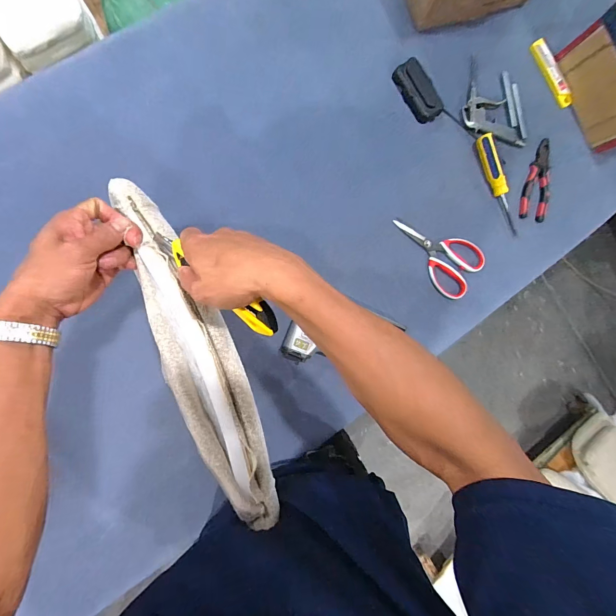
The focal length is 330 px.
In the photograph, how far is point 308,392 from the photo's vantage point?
58.4 centimetres

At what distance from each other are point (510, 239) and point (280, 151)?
1.547ft

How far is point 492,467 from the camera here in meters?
0.227

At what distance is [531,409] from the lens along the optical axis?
1.422 meters

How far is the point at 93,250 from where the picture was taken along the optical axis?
30.3 centimetres

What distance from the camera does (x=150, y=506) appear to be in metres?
0.548

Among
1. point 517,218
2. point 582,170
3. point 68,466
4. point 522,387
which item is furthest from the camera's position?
point 522,387

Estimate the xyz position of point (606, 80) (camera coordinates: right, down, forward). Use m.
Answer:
(0.534, -0.408, 0.584)

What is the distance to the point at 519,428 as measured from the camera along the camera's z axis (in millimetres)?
1408

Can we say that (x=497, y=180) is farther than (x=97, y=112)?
Yes

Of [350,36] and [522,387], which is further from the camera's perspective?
[522,387]

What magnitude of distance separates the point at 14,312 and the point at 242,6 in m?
0.626

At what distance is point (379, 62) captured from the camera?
600 millimetres

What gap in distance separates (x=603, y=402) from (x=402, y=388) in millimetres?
1782

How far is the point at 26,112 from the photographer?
50.6cm

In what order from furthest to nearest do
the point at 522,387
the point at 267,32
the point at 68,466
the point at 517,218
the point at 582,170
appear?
the point at 522,387 > the point at 582,170 > the point at 517,218 > the point at 267,32 > the point at 68,466

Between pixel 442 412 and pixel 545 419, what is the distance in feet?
5.037

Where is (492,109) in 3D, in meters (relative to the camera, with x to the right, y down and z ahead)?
(0.349, -0.376, 0.619)

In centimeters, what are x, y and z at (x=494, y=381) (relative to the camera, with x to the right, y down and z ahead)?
(81.3, 32.0, 142.1)

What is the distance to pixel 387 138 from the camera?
0.605 m

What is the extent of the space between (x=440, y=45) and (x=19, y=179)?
0.762 metres

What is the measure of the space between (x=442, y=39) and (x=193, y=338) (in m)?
0.710

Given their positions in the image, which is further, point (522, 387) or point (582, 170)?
point (522, 387)
